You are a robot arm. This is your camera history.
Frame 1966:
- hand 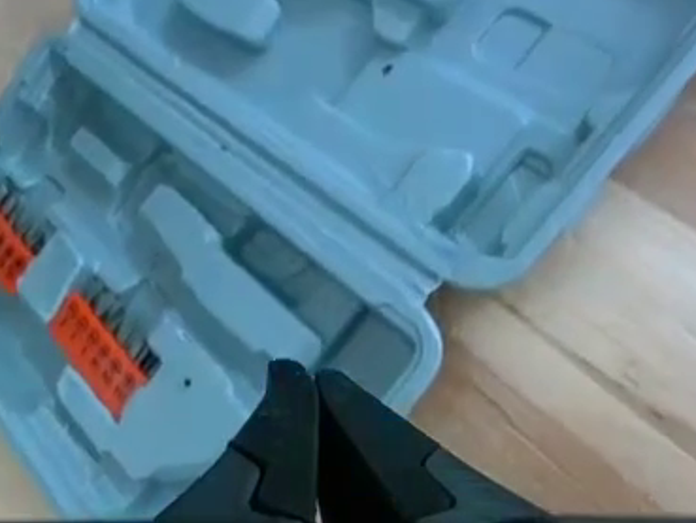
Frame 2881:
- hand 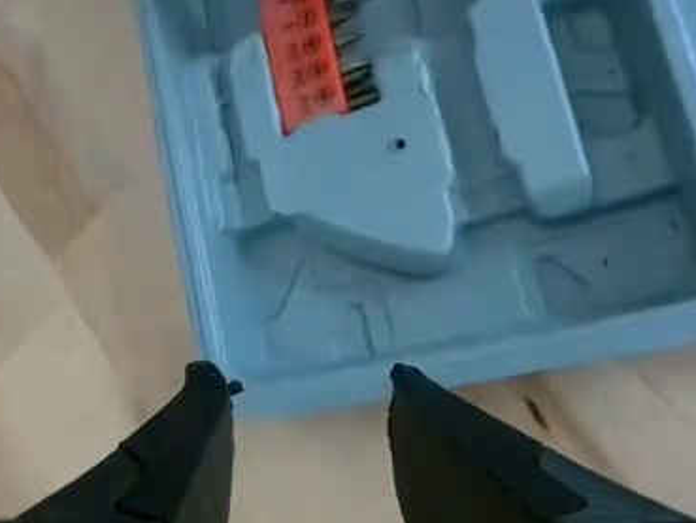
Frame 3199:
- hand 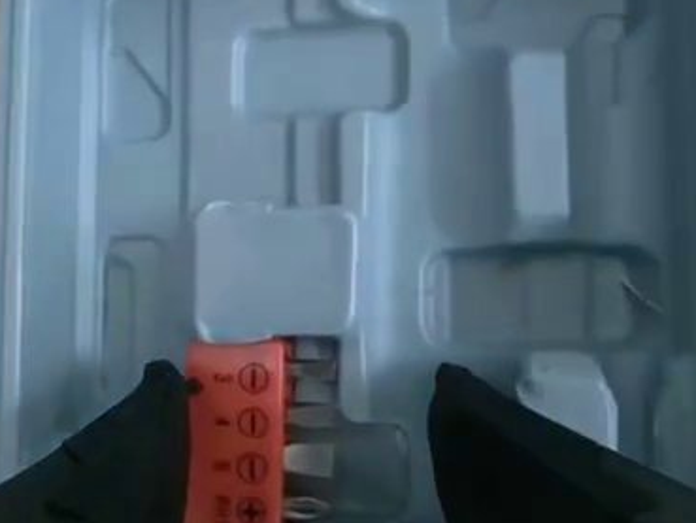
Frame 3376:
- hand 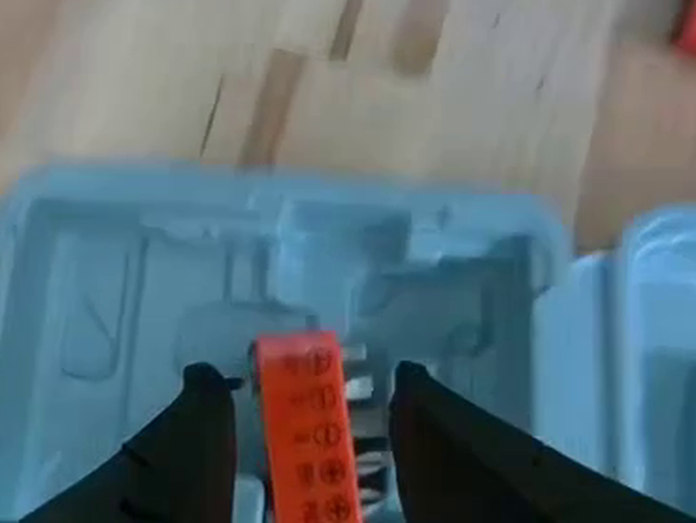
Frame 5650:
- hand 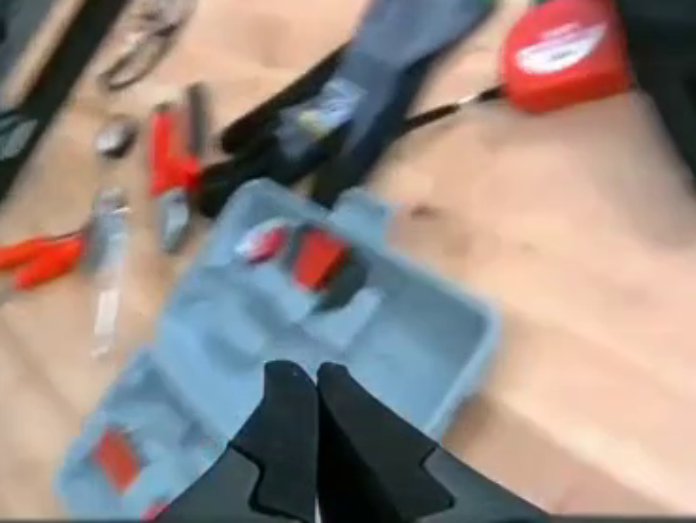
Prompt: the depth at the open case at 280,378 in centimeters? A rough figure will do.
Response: 10

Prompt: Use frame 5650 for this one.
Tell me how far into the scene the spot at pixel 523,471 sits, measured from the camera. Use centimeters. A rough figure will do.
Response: 28

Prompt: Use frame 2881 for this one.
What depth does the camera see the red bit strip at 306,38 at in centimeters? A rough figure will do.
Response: 17

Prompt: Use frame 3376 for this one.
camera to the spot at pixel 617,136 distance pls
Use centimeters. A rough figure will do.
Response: 17

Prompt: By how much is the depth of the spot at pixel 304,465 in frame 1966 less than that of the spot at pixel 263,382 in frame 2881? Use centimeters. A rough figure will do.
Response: 8

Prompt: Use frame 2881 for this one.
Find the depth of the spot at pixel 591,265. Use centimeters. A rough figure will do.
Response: 15

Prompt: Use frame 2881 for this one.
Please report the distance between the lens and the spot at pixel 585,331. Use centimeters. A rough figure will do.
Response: 13

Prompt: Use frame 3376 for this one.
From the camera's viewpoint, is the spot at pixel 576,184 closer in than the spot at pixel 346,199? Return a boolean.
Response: False

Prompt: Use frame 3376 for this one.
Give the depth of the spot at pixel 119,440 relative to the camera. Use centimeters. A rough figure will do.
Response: 13

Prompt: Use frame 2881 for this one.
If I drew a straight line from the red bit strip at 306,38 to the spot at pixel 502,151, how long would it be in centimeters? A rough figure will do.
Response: 6

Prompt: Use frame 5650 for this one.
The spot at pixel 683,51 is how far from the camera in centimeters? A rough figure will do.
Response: 29

